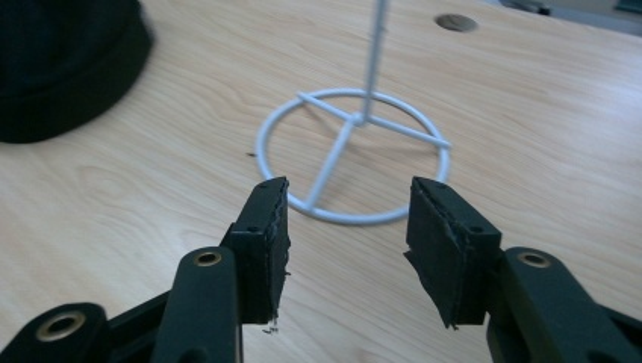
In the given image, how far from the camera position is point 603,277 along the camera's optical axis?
177 mm

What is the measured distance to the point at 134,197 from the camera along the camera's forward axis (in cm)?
20.7

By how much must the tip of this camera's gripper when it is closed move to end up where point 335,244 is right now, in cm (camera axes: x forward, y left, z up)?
(7.5, 0.0, -2.9)

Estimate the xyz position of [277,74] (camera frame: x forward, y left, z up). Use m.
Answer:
(0.303, 0.039, 0.098)

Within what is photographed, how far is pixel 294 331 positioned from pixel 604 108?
0.312 meters

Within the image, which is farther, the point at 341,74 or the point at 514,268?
the point at 341,74

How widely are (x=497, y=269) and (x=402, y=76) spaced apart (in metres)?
0.264

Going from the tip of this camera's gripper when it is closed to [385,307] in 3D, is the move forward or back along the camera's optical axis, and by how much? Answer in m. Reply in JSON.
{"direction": "forward", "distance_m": 0.052}

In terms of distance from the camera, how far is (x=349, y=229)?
0.194 m

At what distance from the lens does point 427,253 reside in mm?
89

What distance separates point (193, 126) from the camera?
25.3 cm

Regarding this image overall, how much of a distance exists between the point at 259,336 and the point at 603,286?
0.593 ft

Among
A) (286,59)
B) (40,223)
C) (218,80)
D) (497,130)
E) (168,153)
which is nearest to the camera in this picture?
(40,223)

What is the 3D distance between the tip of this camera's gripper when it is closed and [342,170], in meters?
0.114

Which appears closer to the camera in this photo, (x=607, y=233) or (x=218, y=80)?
(x=607, y=233)

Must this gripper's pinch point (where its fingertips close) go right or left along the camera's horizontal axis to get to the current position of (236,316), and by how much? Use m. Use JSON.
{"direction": "left", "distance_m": 0.023}

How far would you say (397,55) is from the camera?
13.01 inches

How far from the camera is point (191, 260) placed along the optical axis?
6.7cm

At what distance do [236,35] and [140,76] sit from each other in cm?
11.2

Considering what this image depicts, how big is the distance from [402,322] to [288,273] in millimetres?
62

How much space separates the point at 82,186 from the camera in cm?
21.2

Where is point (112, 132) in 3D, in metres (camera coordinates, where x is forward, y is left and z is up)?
(0.247, 0.157, 0.037)

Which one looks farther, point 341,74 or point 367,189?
point 341,74

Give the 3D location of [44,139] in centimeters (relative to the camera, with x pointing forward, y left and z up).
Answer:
(24.0, 20.3, 3.0)

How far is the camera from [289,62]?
31.8 centimetres

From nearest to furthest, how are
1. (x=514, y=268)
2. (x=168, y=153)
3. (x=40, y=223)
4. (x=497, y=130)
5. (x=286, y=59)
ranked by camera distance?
(x=514, y=268) → (x=40, y=223) → (x=168, y=153) → (x=497, y=130) → (x=286, y=59)

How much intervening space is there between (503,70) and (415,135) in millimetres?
161
